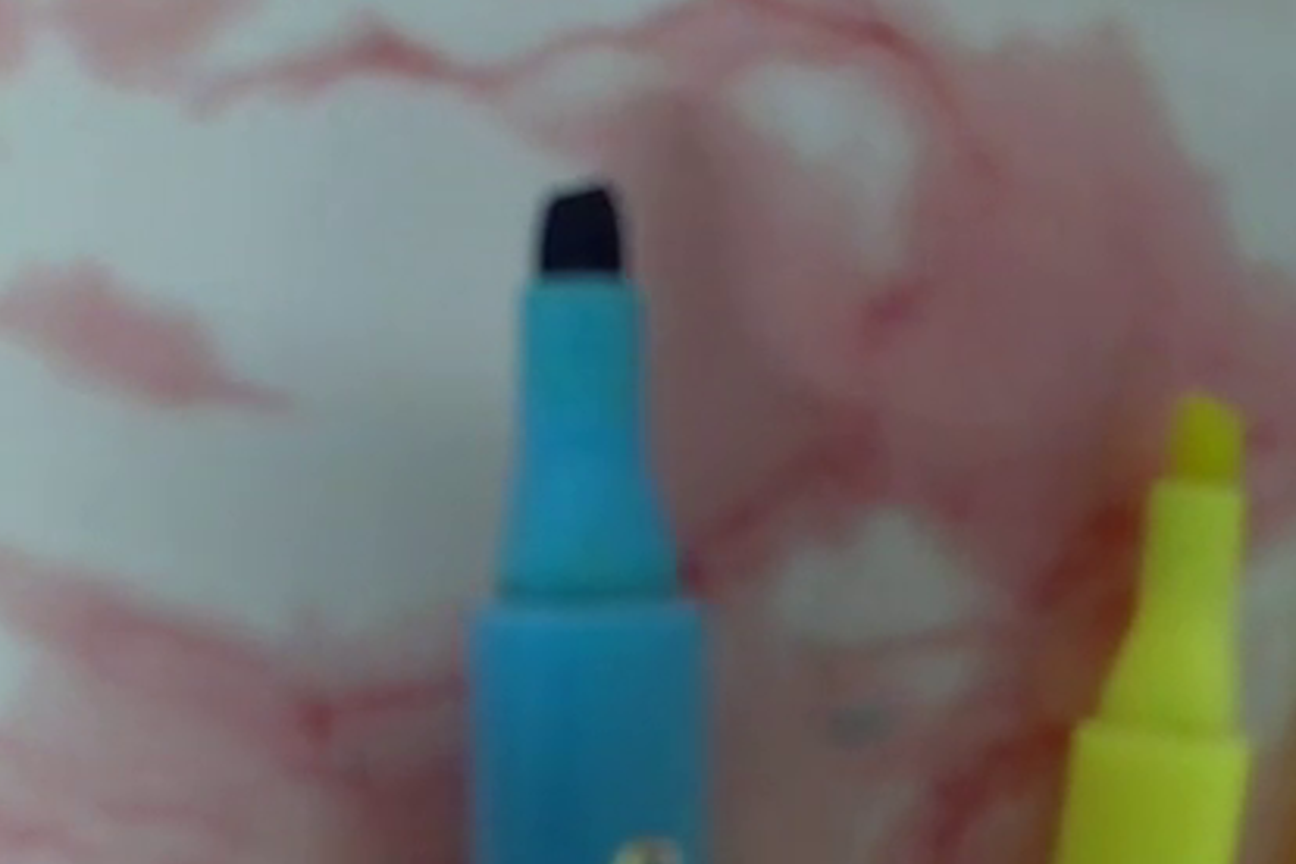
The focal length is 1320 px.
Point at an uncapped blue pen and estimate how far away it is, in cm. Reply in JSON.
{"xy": [583, 668], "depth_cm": 7.6}
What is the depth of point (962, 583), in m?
0.101
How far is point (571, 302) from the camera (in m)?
0.084
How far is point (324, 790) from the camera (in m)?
0.095
